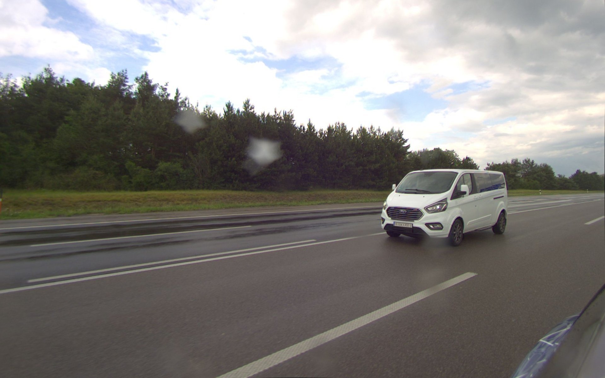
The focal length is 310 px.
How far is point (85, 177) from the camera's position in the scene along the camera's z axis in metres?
21.9

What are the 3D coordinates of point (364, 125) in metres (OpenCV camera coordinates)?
(9.56, -8.33, 45.28)

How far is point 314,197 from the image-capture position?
29.4 m

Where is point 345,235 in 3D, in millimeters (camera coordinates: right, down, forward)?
(1367, 1412, 9126)

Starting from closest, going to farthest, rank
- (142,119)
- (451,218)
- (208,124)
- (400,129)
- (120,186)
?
(451,218) → (120,186) → (142,119) → (208,124) → (400,129)

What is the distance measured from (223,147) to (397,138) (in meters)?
30.5

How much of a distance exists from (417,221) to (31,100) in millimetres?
40839

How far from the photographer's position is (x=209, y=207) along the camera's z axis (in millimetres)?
18079

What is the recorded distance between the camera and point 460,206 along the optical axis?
802 centimetres

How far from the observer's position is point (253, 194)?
25730 mm

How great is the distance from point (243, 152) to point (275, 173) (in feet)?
13.5

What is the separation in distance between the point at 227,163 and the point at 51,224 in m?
16.1

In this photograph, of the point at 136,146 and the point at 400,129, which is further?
the point at 400,129

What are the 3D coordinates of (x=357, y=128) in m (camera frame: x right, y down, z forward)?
(7.87, -7.33, 41.95)

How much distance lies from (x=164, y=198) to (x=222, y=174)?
706 centimetres

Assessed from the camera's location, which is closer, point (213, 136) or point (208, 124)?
point (213, 136)

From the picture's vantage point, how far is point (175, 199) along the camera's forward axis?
21416mm

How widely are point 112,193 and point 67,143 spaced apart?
8564 millimetres

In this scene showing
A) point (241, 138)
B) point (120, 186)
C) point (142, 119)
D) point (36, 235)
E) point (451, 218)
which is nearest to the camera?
point (451, 218)

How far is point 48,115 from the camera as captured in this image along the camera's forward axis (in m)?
31.8

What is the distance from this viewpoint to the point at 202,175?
2732cm

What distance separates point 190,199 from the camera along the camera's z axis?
22004mm

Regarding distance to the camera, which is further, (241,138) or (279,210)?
(241,138)
